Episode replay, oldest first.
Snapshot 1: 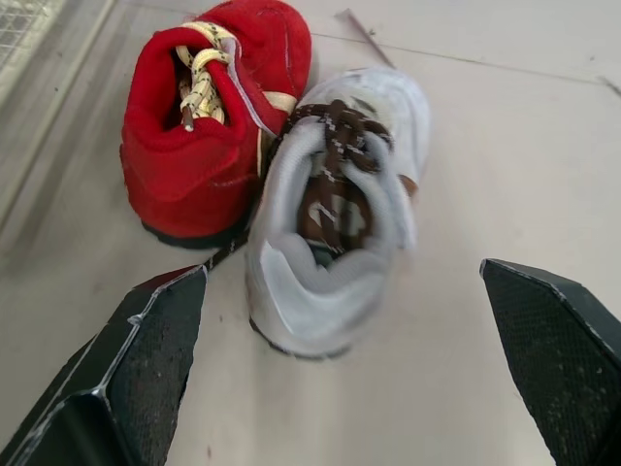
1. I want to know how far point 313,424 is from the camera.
13.3 cm
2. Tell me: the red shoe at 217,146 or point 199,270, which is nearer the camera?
point 199,270
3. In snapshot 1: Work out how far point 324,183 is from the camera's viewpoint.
13.2 cm
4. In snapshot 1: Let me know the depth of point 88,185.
16.6 cm
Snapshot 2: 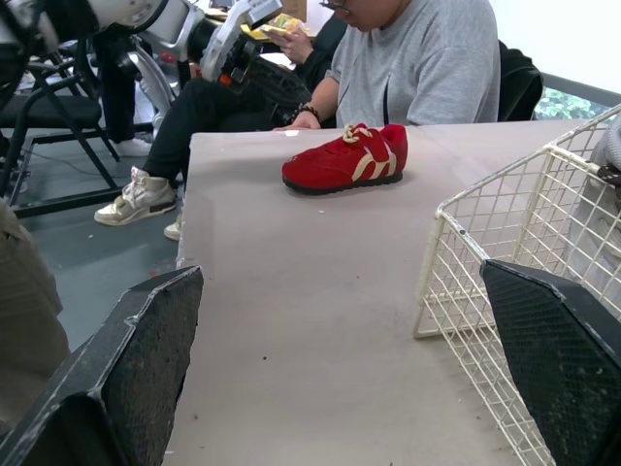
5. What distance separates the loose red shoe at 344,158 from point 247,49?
15.9 cm
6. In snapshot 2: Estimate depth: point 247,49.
41.4 cm
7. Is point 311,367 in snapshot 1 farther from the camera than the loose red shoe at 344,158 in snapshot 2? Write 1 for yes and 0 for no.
0
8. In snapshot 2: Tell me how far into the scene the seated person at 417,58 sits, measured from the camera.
80.0 cm
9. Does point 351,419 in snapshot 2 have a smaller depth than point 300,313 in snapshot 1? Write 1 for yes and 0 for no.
0
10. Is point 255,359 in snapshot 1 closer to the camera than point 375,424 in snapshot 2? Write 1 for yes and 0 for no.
1
